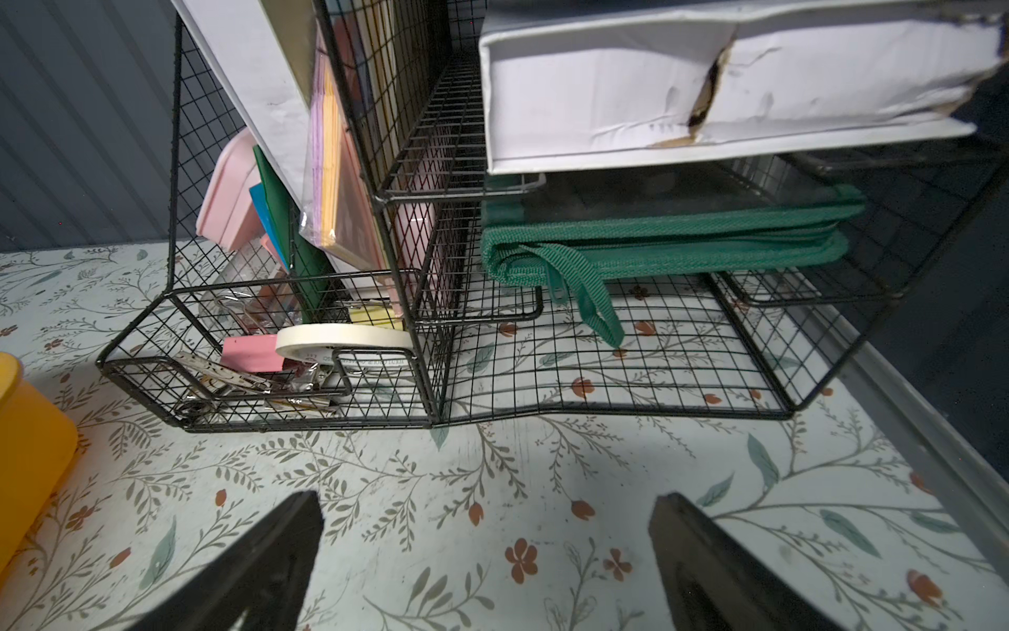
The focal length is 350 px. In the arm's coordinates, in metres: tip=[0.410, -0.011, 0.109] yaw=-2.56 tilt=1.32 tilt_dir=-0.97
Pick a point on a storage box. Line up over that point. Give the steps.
Storage box: pixel (685, 82)
Spot straight below the gripper: (509, 610)
Offset right in the picture ≈ 0.074 m
Offset up in the picture ≈ 0.105 m
Picture right, in the arm's axes = (cos(yaw), sin(yaw)) = (cos(-2.56), sin(-2.56)) = (-0.836, -0.549)
Picture up, in the arm's axes = (-sin(yaw), cos(yaw)) = (0.549, -0.836)
Move = offset right × picture right + offset up × picture up = 0.074 × (-0.836, -0.549) + 0.105 × (0.549, -0.836) = (-0.004, -0.128) m
Goal = tip + move = (0.410, -0.011) + (-0.004, -0.128) = (0.406, -0.139) m
Length of the move = √((-0.004)² + (-0.128)²) = 0.128 m
Lined up already (within 0.02 m)? 0.128 ≥ 0.02, so no
